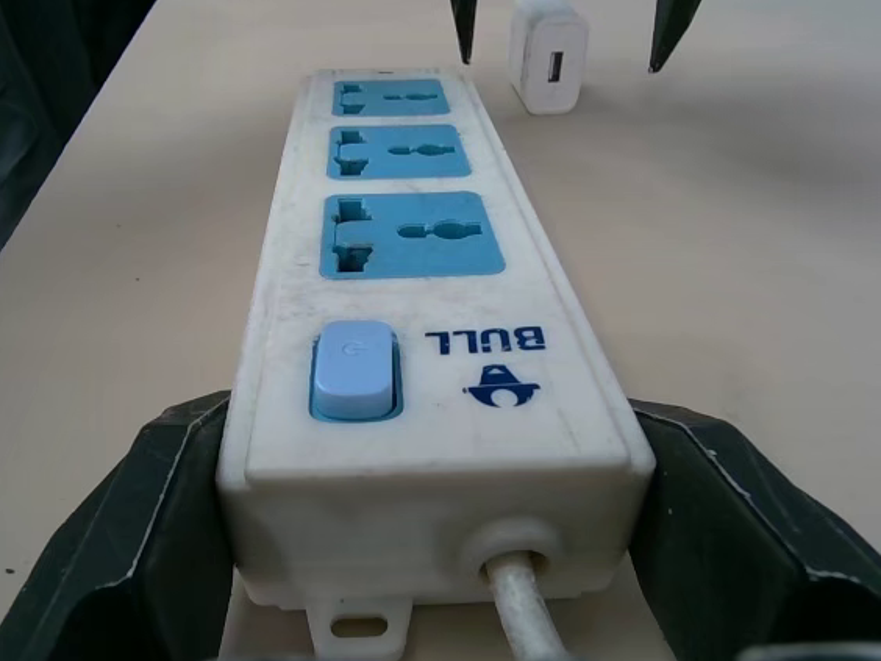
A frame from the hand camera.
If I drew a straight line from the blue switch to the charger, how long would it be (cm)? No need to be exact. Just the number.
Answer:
19
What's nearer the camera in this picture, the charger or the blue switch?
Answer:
blue switch
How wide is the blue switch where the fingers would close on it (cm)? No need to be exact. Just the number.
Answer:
1
